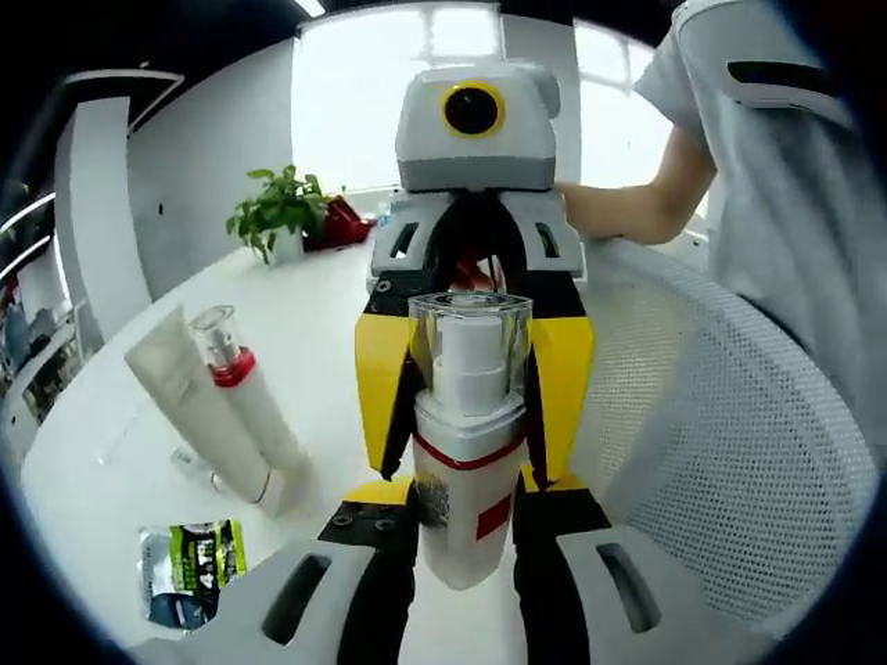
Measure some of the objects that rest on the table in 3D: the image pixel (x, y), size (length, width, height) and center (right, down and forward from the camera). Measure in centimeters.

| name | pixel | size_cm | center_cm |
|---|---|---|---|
| white squeeze tube | [470, 351] | [4.4, 3.2, 20.4] | [0.9, 9.2, 10.7] |

